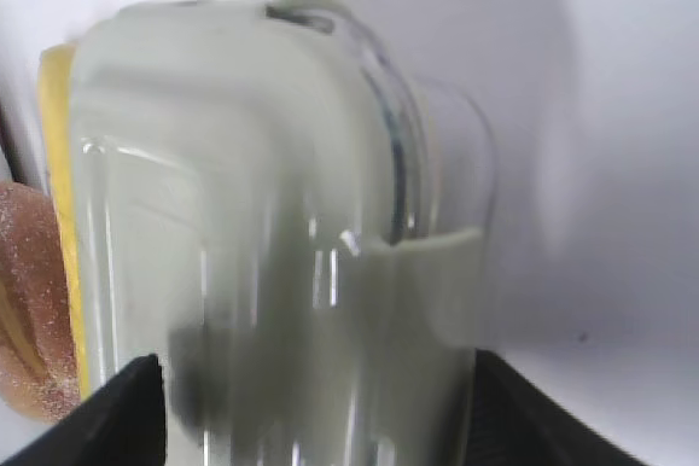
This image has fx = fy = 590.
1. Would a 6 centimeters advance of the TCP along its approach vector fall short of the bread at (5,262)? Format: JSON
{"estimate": true}
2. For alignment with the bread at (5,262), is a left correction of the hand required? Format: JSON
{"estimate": true}
